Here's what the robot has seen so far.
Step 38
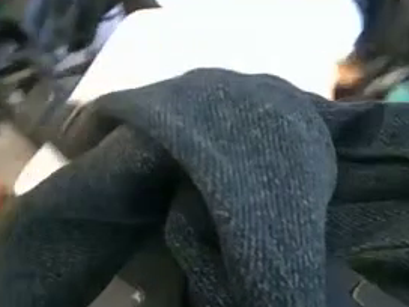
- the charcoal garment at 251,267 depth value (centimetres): 7.1
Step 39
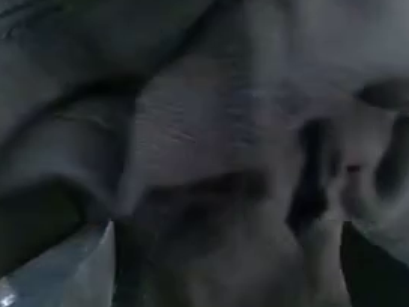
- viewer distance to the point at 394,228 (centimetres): 12.9
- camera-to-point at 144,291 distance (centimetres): 9.5
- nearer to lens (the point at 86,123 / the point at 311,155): point at 86,123
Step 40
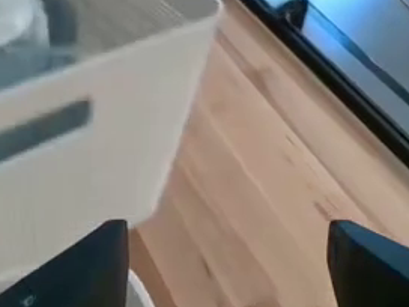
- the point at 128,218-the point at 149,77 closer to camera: point at 149,77
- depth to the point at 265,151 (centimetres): 54.7
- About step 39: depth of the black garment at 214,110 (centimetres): 7.7
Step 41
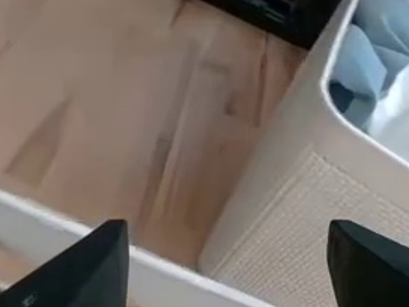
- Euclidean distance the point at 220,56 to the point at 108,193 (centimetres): 26.8
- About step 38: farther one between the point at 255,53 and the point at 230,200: point at 255,53
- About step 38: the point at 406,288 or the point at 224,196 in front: point at 224,196
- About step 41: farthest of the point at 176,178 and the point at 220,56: point at 220,56
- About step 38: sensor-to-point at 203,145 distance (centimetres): 8.4
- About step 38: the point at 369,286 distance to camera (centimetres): 7.4
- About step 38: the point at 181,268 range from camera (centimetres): 7.9
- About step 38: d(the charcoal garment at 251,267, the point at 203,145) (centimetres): 2.4
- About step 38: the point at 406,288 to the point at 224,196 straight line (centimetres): 6.7
